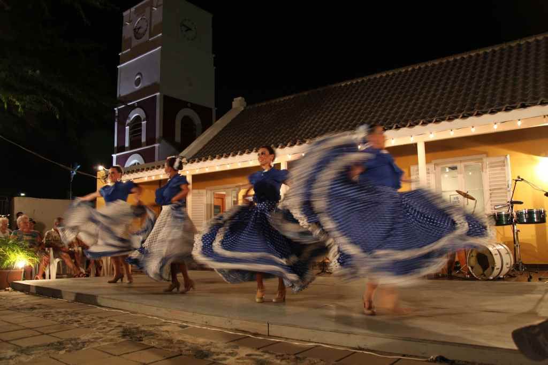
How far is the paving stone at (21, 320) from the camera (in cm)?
408.6
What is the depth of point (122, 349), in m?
2.967
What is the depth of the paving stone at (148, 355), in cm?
275.8
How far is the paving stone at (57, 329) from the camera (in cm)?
361.9
